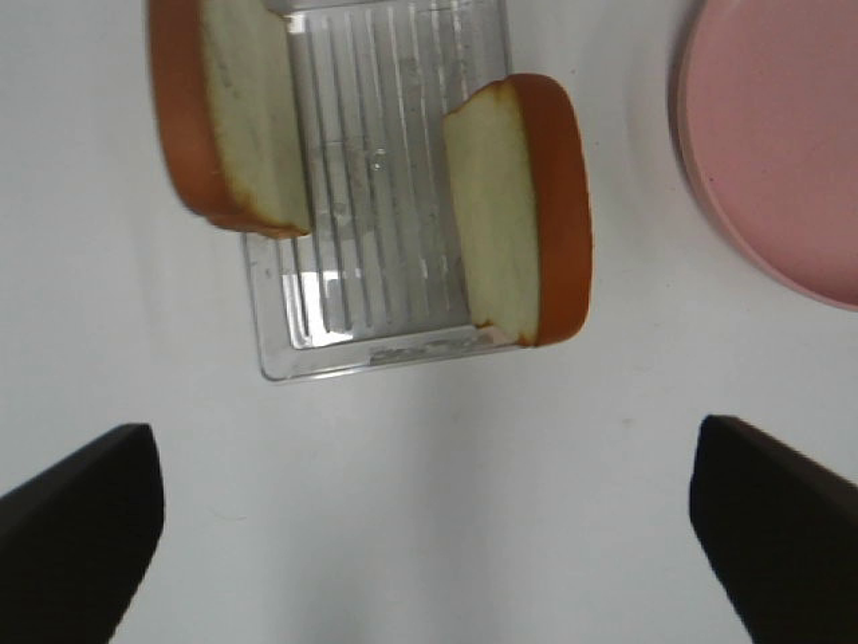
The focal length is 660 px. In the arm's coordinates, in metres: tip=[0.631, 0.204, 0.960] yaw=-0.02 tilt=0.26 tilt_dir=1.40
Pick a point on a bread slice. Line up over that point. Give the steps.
Bread slice: at (514, 140)
Spot straight below the gripper: (400, 304)
Gap right in the image ≈ 0.035 m
Gap up in the image ≈ 0.072 m
Image right, in the arm's axes = (cos(yaw), sin(yaw)) = (cos(-0.02), sin(-0.02)) = (1.000, -0.020)
Image up, in the arm's axes = (-sin(yaw), cos(yaw)) = (0.020, 1.000)
Move = gap right * image right + gap up * image up = 0.035 * (1.000, -0.020) + 0.072 * (0.020, 1.000) = (0.036, 0.071) m
New position = tip + move = (0.631, 0.204) + (0.036, 0.071) = (0.667, 0.275) m
Length of the move = sqrt(0.036^2 + 0.071^2) = 0.080 m
Lined up before the move (within 0.02 m)? 0.080 >= 0.02, so no
